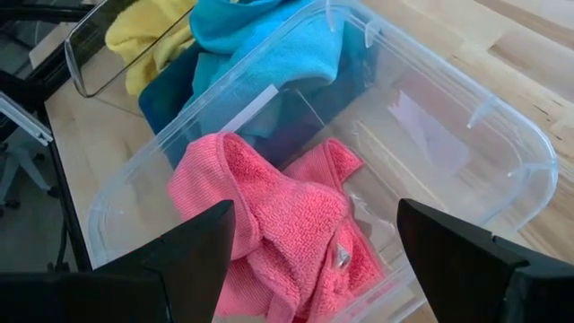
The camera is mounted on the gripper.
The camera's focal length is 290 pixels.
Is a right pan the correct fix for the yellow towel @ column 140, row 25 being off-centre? no
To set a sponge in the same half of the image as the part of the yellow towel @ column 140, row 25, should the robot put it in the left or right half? left
